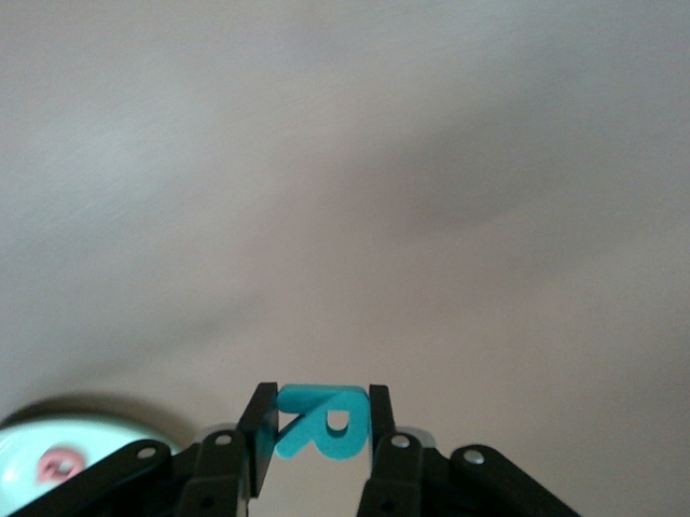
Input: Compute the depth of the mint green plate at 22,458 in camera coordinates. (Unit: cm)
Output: Approx. 32.8 cm.
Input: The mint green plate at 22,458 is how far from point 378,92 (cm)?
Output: Approx. 38.6 cm.
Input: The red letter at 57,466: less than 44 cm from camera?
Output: Yes.
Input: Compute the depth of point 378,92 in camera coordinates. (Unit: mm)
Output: Approx. 257 mm.
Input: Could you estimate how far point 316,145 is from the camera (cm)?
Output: Approx. 26.6 cm.
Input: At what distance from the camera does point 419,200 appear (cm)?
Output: Approx. 28.9 cm.
